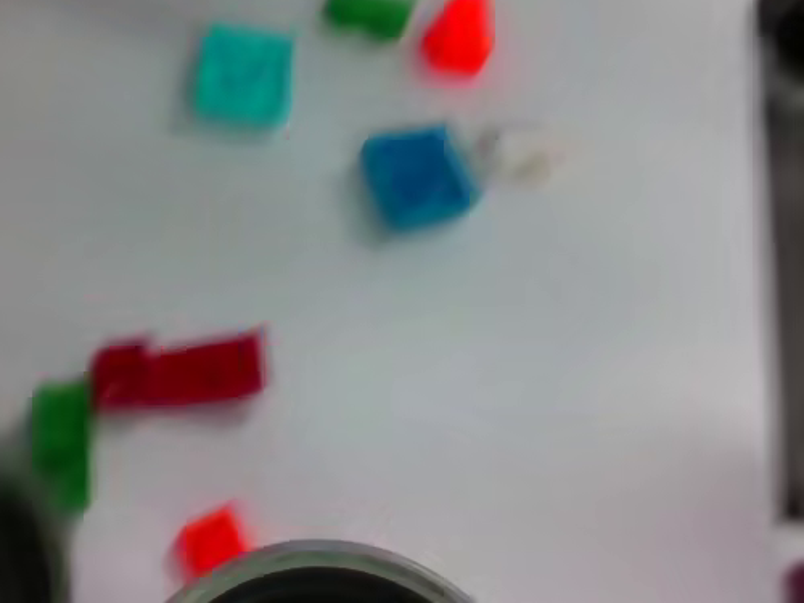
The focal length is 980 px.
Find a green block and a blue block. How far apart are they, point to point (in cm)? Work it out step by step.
Green block: pixel (370, 7), depth ≈ 36.0 cm
Blue block: pixel (423, 184), depth ≈ 32.4 cm
Difference across the image ≈ 6.8 cm
Depth difference = 36.0 - 32.4 = 3.6 cm
Straight-line distance = √(difference across the image² + depth difference²) = √(6.8² + 3.6²) = 7.7 cm
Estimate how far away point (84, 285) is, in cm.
29.4
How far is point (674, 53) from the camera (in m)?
0.393
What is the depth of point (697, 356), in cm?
32.1
